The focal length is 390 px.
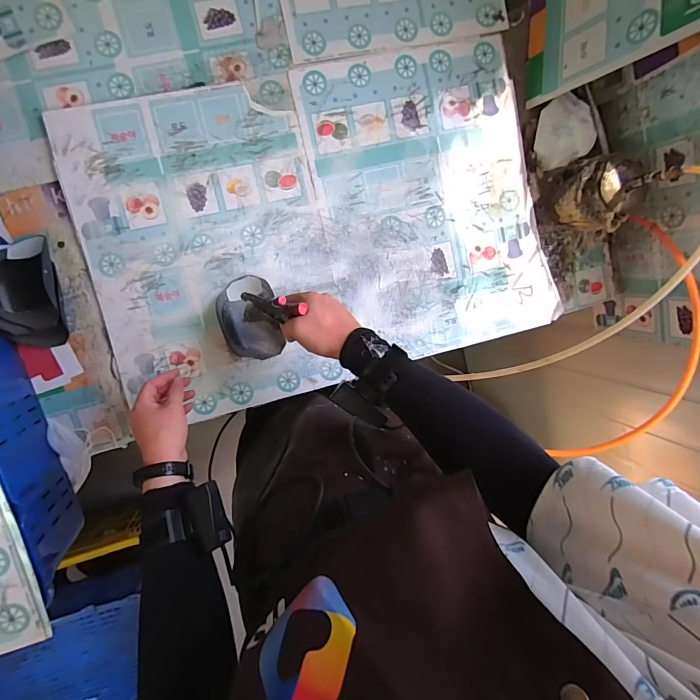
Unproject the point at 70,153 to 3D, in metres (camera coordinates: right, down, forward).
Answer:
(-0.439, -0.309, 0.566)

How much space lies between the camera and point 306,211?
659mm

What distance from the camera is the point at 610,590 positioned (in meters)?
0.271

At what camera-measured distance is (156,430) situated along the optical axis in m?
0.486

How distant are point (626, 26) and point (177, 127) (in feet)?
2.278

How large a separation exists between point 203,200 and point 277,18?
32.6cm

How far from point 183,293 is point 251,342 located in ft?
0.468

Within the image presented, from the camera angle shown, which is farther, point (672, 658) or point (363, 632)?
point (363, 632)

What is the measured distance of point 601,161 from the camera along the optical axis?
648mm

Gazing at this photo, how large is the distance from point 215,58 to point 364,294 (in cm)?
46.3

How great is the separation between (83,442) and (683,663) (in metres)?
0.754

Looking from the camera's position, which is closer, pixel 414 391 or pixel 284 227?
pixel 414 391

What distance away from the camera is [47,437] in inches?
24.85

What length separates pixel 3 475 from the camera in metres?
0.483

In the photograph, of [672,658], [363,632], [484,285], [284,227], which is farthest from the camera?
[484,285]

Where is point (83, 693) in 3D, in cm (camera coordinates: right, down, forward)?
(-76.2, 96.8, 113.2)

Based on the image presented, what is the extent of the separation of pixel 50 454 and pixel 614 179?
1020mm

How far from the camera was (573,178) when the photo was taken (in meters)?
0.705

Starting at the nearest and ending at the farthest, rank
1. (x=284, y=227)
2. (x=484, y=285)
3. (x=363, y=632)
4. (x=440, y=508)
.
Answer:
(x=363, y=632) → (x=440, y=508) → (x=284, y=227) → (x=484, y=285)

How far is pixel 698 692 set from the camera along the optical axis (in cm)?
20.3

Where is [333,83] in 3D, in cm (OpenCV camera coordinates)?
(-3.0, -45.6, 63.8)

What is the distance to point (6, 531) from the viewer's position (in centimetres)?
47.6

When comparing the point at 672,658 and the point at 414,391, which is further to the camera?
the point at 414,391
